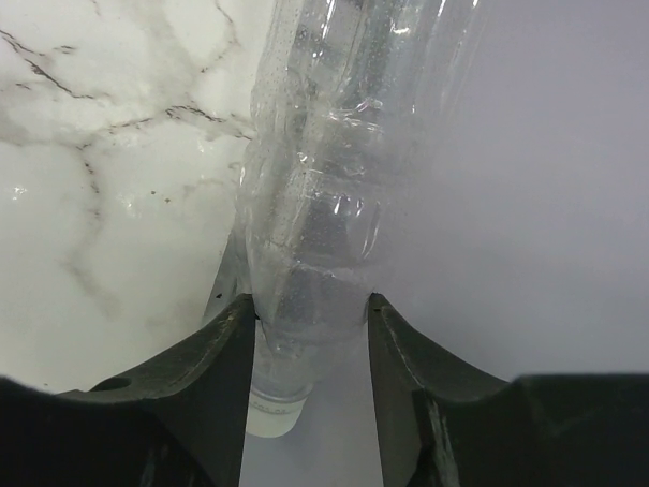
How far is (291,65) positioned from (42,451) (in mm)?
137

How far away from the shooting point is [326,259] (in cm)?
14.6

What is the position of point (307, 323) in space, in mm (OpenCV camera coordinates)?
(-6, 28, 149)

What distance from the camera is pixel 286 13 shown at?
150 mm

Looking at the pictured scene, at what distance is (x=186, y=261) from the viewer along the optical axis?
0.150 m

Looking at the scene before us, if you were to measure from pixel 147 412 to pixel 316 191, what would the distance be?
0.097 meters

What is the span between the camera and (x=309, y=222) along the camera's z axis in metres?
0.141

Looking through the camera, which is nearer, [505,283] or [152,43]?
[152,43]

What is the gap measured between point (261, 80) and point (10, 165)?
0.273 ft

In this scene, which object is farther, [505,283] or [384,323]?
[505,283]

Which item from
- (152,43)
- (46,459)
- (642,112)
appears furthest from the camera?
(642,112)

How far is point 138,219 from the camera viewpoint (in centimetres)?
14.1

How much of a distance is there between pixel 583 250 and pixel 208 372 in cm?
17.8

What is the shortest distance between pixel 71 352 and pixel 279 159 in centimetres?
9.4

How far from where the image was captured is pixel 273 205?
14.7 cm

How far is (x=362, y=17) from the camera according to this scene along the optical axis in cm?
14.2

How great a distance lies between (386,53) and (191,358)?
119 mm

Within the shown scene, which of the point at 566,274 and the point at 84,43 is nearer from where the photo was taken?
the point at 84,43

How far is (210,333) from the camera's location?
0.106 metres

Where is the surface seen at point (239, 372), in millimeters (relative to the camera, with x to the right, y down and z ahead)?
(-22, 34, 109)

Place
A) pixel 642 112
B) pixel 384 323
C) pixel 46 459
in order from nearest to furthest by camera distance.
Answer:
pixel 46 459
pixel 384 323
pixel 642 112

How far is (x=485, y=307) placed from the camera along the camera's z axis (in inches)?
7.47

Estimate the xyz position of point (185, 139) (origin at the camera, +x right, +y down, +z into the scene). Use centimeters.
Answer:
(-4.8, -3.5, 14.4)
